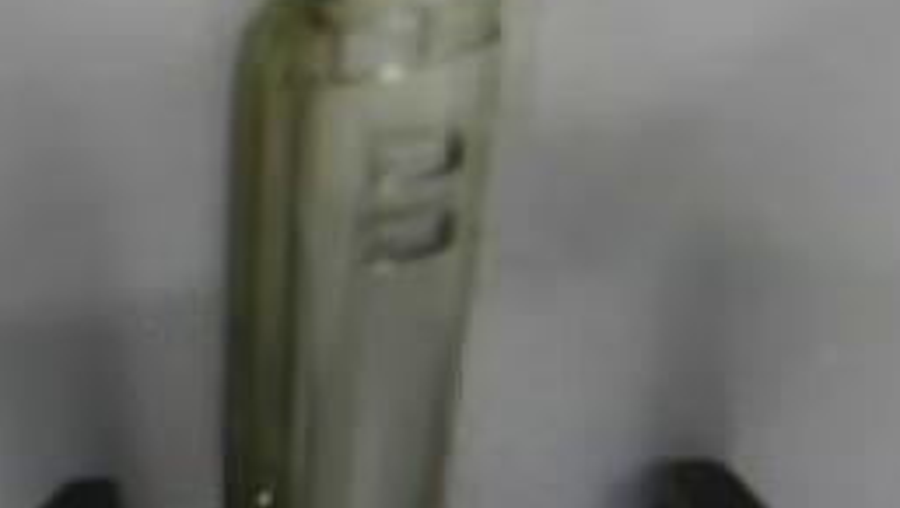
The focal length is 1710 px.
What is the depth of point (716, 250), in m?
0.107
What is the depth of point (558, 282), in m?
0.109
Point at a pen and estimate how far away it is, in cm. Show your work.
Position in the image: (362, 443)
Opposite edges: (226, 365), (456, 393)
Size in pixels = sqrt((456 - 226)**2 + (393 - 365)**2) = 232 px
True size ~ 1.5 cm
Depth = focal length * true size / size in pixels = 1710 * 1.5 / 232 = 11.1 cm
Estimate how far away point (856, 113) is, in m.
0.103
